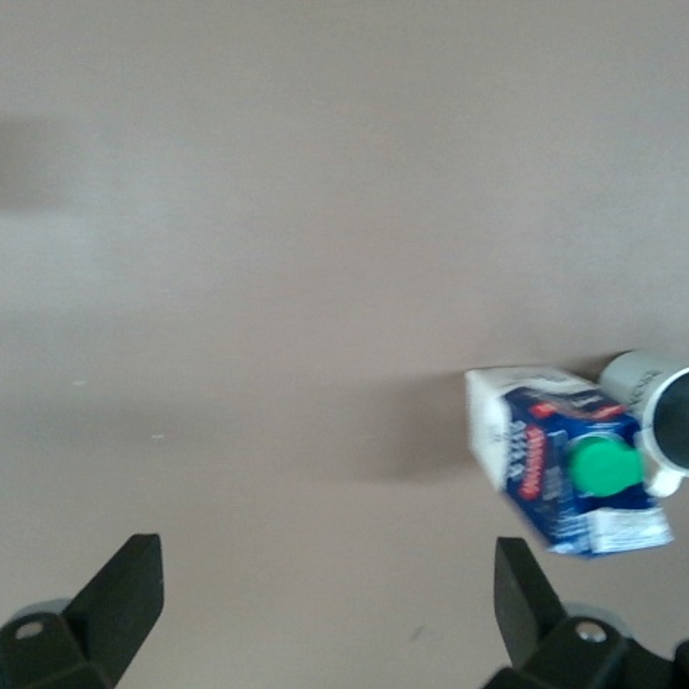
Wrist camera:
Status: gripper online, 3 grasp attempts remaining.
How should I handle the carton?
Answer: Keep it upright and grip gently.
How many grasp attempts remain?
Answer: 3 grasp attempts.
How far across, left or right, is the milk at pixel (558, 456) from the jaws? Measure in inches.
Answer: 4.6 inches to the right.
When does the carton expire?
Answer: I can't tell the carton's expiry date from this photo.
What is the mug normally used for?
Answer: It is normally used for drinking beverages such as coffee or tea.
